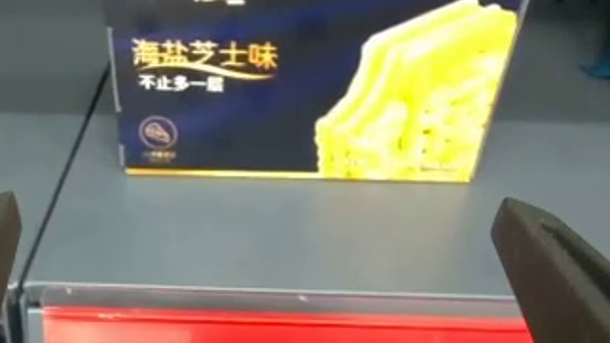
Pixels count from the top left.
The additional distance from the camera to the spot at column 262, row 55, beyond the spot at column 57, row 271, is 3.9 cm.
Seen from the camera, the spot at column 213, row 198 lies at a depth of 28.8 cm.
Measured point to point, the spot at column 124, row 313 and the spot at column 307, row 298 are 7.1 cm apart.
In the comparison between the spot at column 381, row 27 and the spot at column 124, row 313, the closer to the camera is the spot at column 124, row 313.
In this image, the depth of the spot at column 408, row 268 is roughly 26.1 cm.
Relative to the camera, the spot at column 307, row 298 sits at a depth of 23.9 cm.
